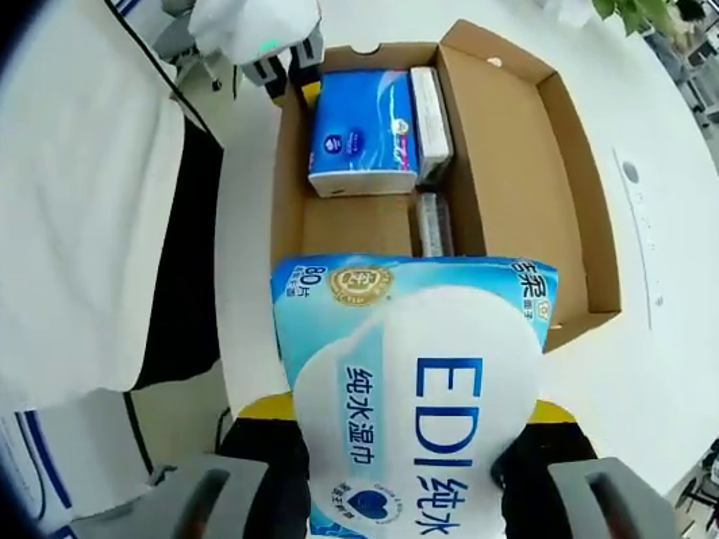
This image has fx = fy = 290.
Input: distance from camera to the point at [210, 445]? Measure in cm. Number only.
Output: 96.6
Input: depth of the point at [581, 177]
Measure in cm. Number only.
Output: 22.5
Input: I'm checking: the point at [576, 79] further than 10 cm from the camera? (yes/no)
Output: Yes
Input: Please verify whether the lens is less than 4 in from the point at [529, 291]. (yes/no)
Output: Yes
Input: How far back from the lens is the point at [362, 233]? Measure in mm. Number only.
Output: 286
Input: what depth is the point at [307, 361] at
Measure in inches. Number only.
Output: 2.9
